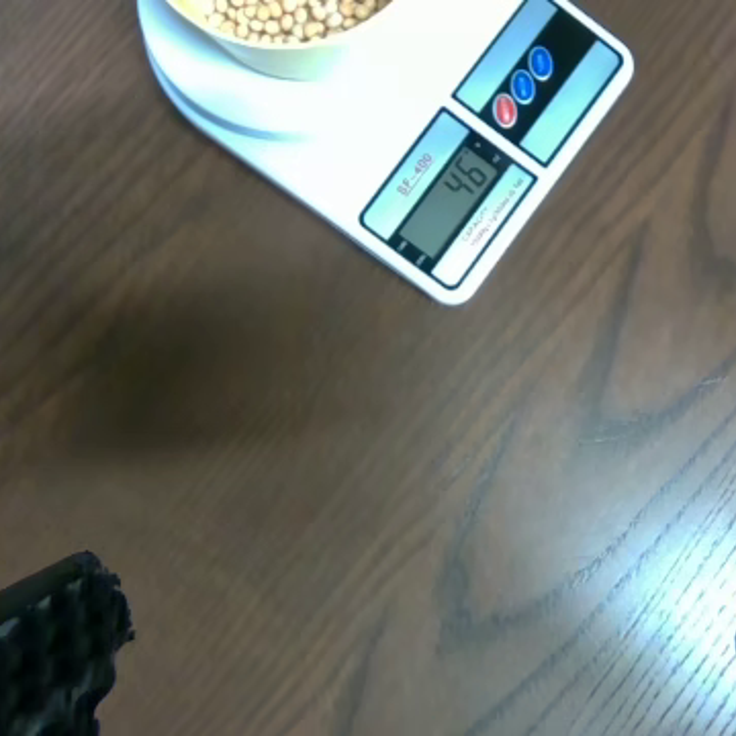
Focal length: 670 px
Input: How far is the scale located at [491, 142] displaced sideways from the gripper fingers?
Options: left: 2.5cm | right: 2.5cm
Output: right: 2.5cm
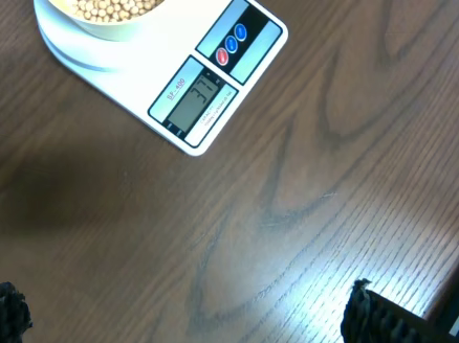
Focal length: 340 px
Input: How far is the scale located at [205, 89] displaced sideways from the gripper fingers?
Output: right: 1.7cm
